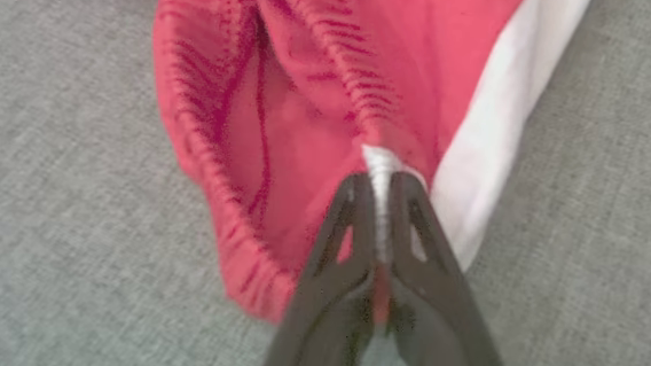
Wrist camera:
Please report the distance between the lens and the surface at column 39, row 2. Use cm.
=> About 15 cm.
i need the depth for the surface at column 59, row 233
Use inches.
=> About 5 in.
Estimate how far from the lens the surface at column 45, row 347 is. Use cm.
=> About 11 cm.
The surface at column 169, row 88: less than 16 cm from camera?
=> Yes.
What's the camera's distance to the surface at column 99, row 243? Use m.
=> About 0.12 m.
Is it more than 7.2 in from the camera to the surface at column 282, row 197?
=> No.
